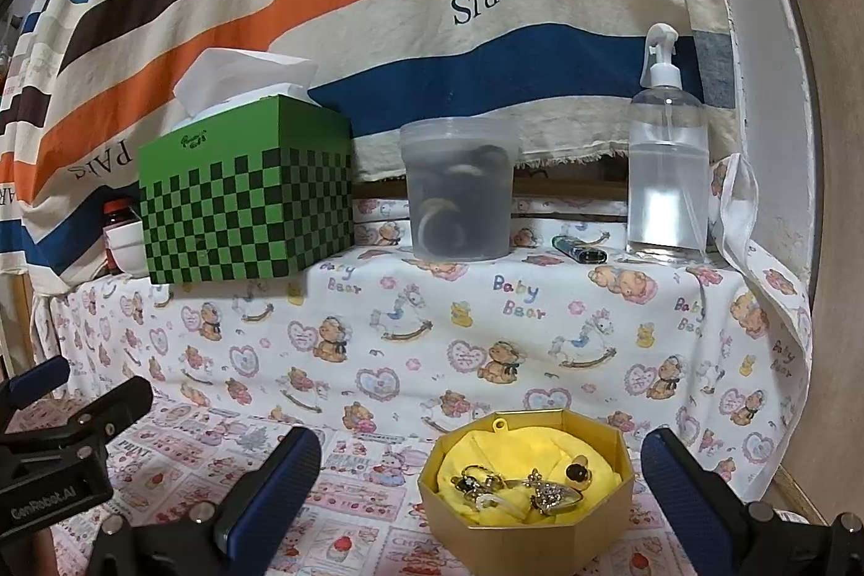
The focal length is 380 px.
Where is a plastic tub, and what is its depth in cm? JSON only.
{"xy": [459, 160], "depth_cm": 24.7}
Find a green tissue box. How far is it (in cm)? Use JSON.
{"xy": [245, 194], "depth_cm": 22.2}
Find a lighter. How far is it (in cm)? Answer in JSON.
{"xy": [583, 253], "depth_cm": 26.4}
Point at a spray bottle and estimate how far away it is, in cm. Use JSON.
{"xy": [669, 129], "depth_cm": 25.2}
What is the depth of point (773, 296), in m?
0.219
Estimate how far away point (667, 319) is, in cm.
25.0
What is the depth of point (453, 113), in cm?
31.0
